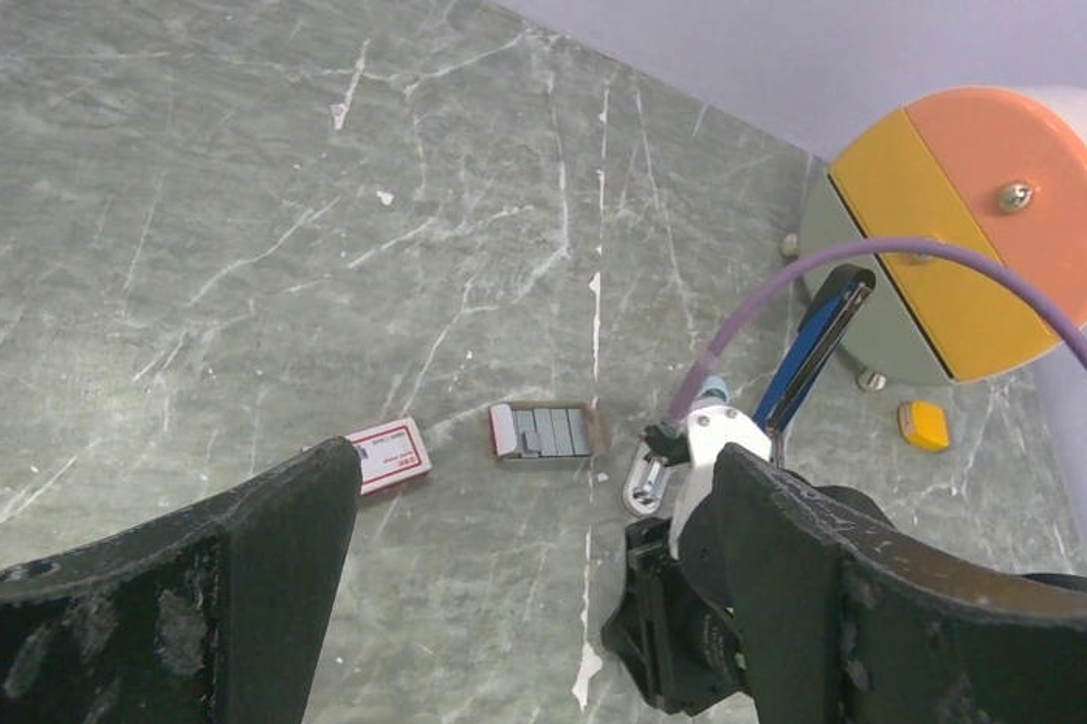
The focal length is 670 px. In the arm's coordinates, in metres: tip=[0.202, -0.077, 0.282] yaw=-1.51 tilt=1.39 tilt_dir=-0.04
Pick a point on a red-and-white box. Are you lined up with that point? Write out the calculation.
Red-and-white box: at (391, 448)
Spot straight below the gripper: (321, 612)
Error right in the picture ≈ 0.023 m
Error up in the picture ≈ 0.094 m
Picture right, in the arm's axes = (cos(yaw), sin(yaw)) = (cos(-1.51), sin(-1.51)) = (0.061, -0.998)
Picture up, in the arm's axes = (-sin(yaw), cos(yaw)) = (0.998, 0.061)
Move = error right · picture right + error up · picture up = 0.023 · (0.061, -0.998) + 0.094 · (0.998, 0.061) = (0.095, -0.017) m
New position = tip + move = (0.202, -0.077) + (0.095, -0.017) = (0.297, -0.094) m
Length of the move = √(0.095² + (-0.017)²) = 0.097 m
Lined up (within 0.02 m)? 0.097 ≥ 0.02, so no
